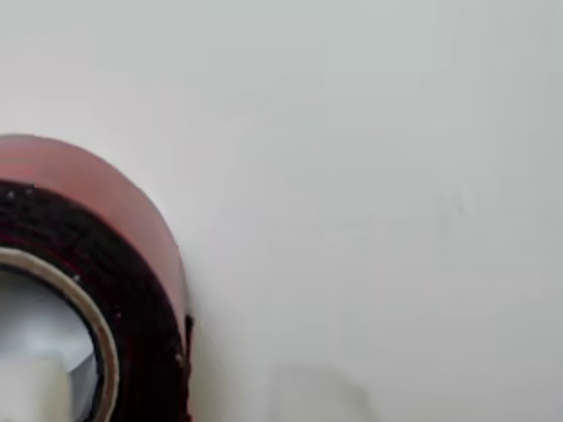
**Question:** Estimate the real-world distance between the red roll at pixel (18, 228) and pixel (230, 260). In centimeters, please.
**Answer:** 5.9 cm or so.

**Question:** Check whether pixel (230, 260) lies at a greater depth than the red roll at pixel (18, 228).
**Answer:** yes

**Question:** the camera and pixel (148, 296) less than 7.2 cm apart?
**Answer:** no

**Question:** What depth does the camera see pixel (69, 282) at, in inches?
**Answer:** About 3.5 in from the camera.

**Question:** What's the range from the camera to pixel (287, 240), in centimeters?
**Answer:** It's roughly 13.1 cm from the lens.

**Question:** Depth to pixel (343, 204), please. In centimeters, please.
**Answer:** About 13.5 cm from the camera.

